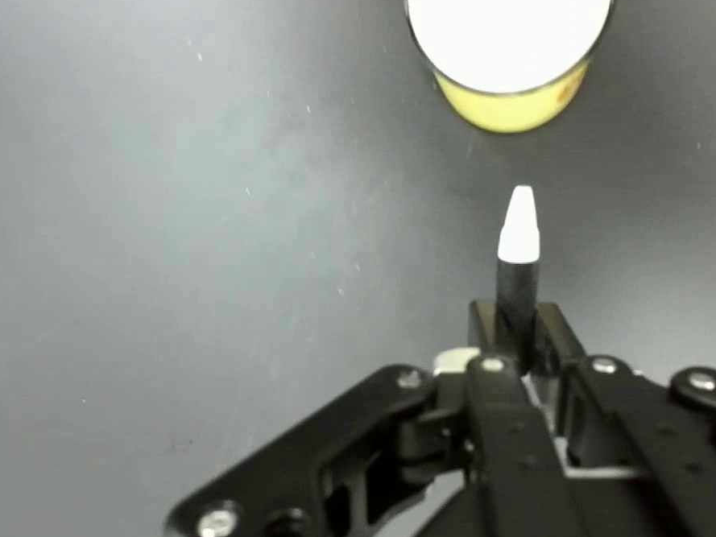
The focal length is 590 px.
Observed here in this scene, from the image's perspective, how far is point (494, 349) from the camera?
138 millimetres

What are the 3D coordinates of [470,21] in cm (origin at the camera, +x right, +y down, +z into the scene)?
(5.2, -11.3, 26.8)

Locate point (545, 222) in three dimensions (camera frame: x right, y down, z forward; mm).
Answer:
(111, -27, 341)

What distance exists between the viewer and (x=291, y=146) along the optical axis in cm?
38.4

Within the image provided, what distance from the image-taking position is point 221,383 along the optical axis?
1.286 ft

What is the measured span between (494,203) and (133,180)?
0.790ft

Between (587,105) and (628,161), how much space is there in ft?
0.134

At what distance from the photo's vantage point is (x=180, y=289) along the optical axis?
0.402 m

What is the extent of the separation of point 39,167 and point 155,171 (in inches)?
3.42

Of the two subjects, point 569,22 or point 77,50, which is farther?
point 77,50

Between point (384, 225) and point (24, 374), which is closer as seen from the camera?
point (384, 225)

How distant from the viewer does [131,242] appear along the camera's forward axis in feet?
1.350

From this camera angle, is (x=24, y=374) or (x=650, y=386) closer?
(x=650, y=386)

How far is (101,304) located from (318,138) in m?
0.186

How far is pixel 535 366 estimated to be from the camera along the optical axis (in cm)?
16.0

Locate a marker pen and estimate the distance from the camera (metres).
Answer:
(519, 278), 0.156 metres

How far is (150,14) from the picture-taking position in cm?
41.1

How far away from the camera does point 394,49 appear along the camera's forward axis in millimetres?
368
